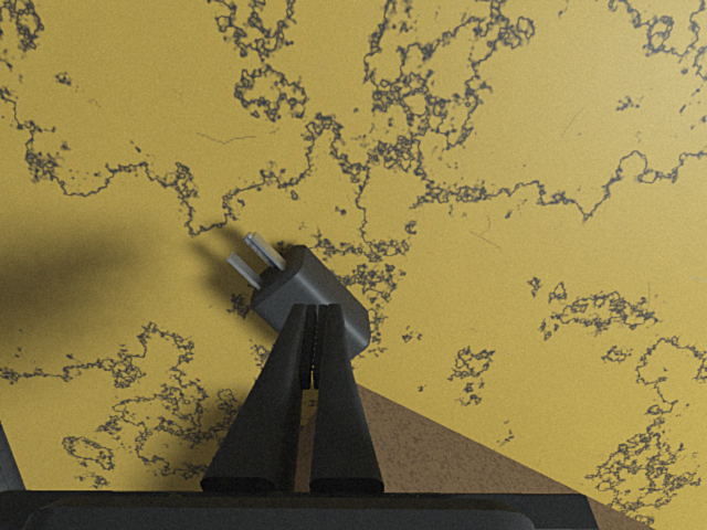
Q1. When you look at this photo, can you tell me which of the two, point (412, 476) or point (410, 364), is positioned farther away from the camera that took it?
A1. Point (410, 364).

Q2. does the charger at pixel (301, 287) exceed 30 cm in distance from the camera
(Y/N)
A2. N.

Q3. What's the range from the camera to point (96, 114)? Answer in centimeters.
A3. 16.8 cm.

